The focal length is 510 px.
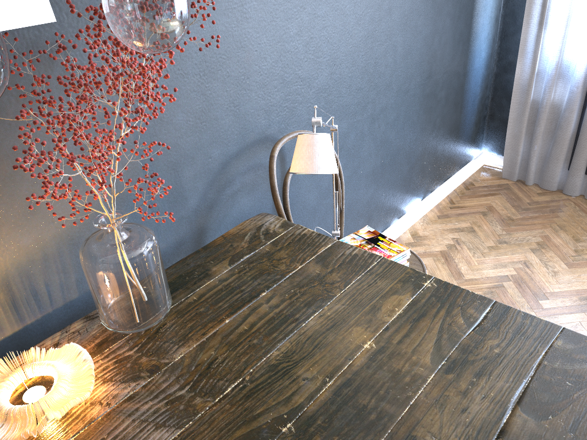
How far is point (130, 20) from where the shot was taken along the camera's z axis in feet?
2.02

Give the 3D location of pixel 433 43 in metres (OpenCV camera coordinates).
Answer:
(0.71, -0.93, 2.57)

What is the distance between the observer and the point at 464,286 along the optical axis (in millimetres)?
2454

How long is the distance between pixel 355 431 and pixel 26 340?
3.02ft

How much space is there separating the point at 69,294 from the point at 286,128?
3.12 ft

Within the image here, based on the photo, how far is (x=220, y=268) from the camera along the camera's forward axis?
1460 millimetres

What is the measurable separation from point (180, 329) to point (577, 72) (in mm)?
2648

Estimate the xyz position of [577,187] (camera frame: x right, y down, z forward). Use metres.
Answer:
(1.72, -0.25, 3.07)

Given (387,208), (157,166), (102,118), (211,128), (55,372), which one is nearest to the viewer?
(55,372)

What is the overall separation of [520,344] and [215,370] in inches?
26.9

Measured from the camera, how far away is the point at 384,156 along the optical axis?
8.33 feet

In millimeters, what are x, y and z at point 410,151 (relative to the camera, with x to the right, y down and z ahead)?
(632, -413, 2740)

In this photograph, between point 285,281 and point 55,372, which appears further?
point 285,281

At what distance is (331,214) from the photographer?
2325 millimetres

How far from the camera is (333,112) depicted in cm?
210

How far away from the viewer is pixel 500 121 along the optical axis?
11.1 ft

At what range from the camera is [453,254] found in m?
2.68

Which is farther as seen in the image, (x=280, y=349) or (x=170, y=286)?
(x=170, y=286)

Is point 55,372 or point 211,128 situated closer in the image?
point 55,372

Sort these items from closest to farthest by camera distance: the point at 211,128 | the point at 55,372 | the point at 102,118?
the point at 55,372, the point at 102,118, the point at 211,128

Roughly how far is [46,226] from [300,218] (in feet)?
3.51

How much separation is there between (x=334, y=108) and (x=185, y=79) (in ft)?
2.55

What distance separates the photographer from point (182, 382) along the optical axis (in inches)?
43.5
